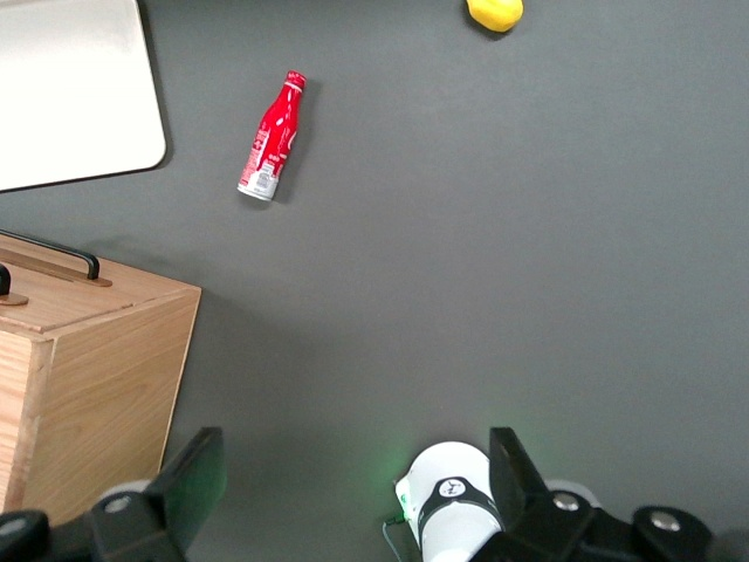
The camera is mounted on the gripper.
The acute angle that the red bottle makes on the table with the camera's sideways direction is 70 degrees.
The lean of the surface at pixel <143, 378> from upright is 1 degree.
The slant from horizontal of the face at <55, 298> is 90 degrees.
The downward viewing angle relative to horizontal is 82 degrees.
